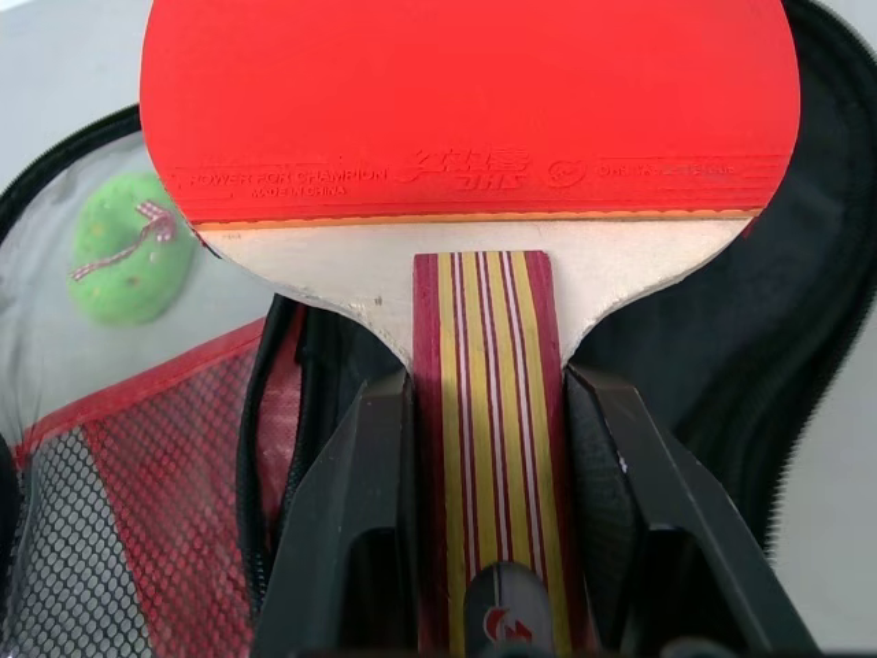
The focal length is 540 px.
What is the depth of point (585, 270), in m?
0.10
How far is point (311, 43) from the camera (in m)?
0.11
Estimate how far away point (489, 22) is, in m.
0.11
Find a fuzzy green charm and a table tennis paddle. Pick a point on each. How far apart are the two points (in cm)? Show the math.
Fuzzy green charm: at (132, 239), depth ≈ 22.9 cm
Table tennis paddle: at (333, 140), depth ≈ 11.1 cm
Difference in the image plane ≈ 10.8 cm
Depth difference = 22.9 - 11.1 = 11.8 cm
Total distance = √(difference in the image plane² + depth difference²) = √(10.8² + 11.8²) = 16.0 cm
